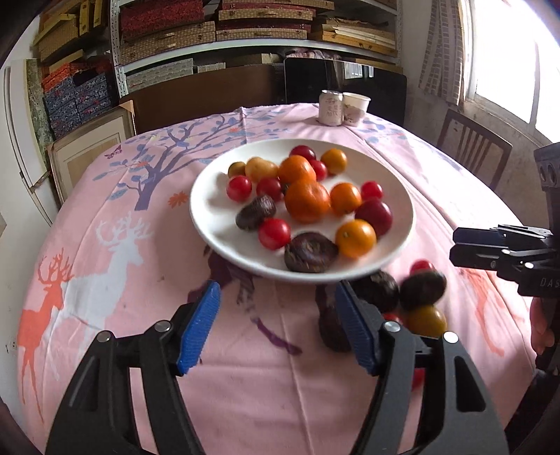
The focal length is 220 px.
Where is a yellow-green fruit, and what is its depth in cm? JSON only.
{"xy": [238, 168], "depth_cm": 26.3}
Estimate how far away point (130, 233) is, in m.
0.230
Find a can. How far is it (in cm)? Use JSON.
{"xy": [329, 100], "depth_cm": 45.4}
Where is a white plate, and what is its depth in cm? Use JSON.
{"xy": [212, 210], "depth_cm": 23.0}
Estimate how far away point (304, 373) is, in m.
0.130
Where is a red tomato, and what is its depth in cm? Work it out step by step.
Location: (275, 232)
Opposite edges: (258, 234), (290, 234)
Span in the image = 290 - 258 = 32 px
Real span ≈ 2.9 cm
Depth = focal length * real span / span in the image = 220 * 2.9 / 32 = 19.9 cm
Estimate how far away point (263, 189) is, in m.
0.236
